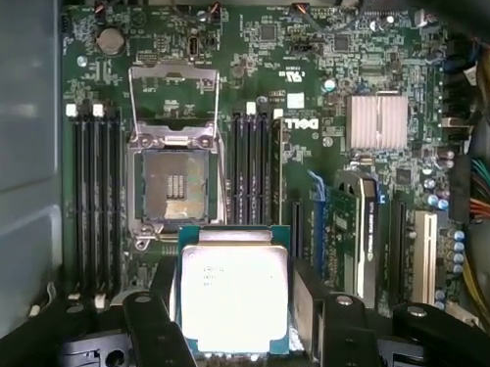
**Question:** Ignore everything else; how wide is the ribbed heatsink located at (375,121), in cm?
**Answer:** The ribbed heatsink located at (375,121): about 4.5 cm.

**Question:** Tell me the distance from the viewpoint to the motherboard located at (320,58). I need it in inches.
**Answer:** I'd say 12.0 in.

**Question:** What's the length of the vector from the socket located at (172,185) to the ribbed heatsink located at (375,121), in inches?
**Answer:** Estimated: 6.5 in.

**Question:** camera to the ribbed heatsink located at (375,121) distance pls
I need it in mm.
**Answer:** 295 mm or so.

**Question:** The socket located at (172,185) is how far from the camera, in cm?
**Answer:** 30.5 cm from the camera.

